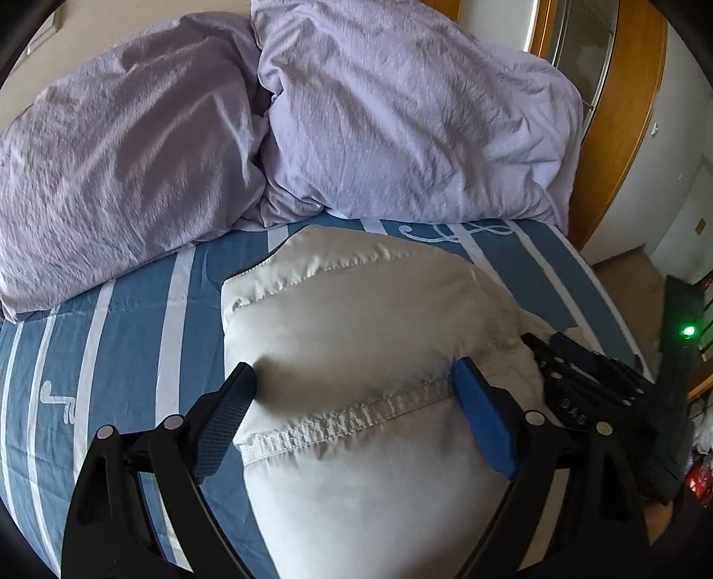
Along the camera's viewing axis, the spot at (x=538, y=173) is 36.7 centimetres out.
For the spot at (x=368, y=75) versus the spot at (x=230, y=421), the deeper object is the spot at (x=368, y=75).
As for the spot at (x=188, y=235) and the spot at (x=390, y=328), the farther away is the spot at (x=188, y=235).
